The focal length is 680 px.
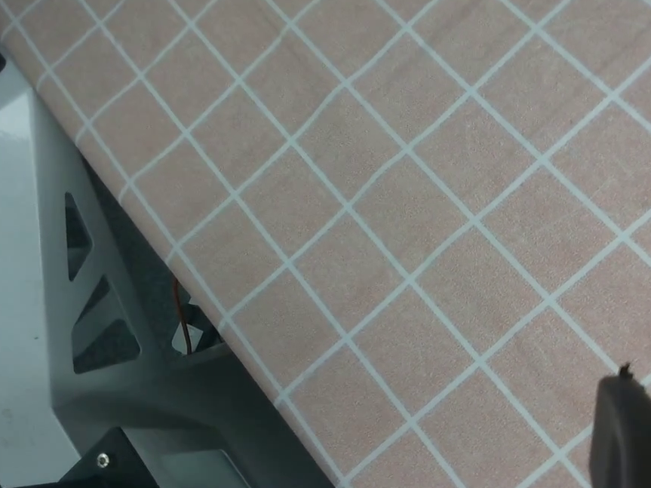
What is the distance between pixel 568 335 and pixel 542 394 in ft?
0.087

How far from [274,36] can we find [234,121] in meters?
0.049

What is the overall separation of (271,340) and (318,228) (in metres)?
0.058

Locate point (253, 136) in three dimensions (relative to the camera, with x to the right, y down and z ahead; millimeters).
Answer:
(-37, -55, 357)

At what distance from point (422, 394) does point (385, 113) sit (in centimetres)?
13.4

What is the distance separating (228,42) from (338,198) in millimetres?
113

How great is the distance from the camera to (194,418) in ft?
1.834

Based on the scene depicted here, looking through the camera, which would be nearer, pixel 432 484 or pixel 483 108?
pixel 432 484

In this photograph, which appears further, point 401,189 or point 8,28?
point 8,28

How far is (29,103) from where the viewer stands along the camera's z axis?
1.462 feet

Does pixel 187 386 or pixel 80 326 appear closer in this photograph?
pixel 80 326

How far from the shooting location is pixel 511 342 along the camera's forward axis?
282mm

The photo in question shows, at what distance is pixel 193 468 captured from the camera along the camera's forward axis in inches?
17.28

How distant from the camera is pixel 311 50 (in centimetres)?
35.4

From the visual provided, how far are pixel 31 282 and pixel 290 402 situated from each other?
0.229 meters

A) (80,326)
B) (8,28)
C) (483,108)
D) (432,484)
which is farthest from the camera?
(80,326)

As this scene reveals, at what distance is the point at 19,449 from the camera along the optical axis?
44.6 cm

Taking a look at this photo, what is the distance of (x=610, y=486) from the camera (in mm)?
82

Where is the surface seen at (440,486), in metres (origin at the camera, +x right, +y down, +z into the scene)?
(0.048, 0.101, 0.281)

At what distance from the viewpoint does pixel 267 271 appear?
336 mm

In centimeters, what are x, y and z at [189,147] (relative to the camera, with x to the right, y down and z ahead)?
(-7.1, -5.1, 37.1)

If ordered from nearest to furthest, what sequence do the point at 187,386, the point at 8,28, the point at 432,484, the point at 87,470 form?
the point at 432,484
the point at 87,470
the point at 8,28
the point at 187,386

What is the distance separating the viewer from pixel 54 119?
45.5 centimetres
